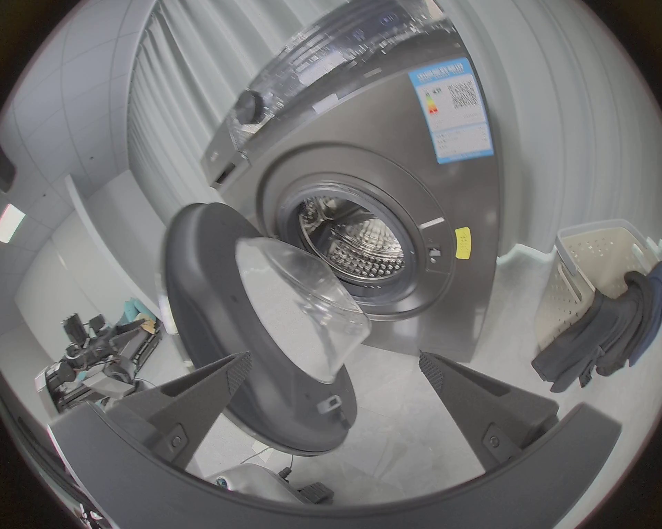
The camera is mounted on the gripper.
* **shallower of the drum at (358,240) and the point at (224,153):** point at (224,153)
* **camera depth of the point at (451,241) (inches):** 9.5
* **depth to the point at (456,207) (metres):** 0.203
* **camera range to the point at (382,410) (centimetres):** 47.1
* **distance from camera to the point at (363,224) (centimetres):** 65.0
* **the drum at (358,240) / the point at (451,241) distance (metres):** 0.442
